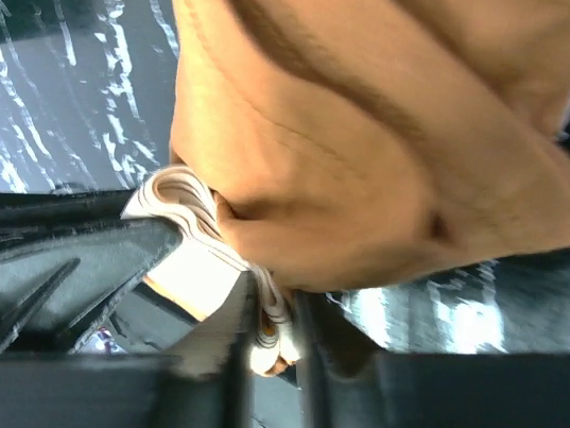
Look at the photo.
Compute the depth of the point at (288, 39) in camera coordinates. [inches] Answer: about 3.6 in
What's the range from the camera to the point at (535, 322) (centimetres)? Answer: about 9.9 cm
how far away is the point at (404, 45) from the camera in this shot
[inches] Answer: about 3.1 in
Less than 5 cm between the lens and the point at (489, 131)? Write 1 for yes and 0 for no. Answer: 0
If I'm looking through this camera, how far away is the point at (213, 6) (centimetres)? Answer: about 9.7 cm
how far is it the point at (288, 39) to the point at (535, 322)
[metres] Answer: about 0.088 m
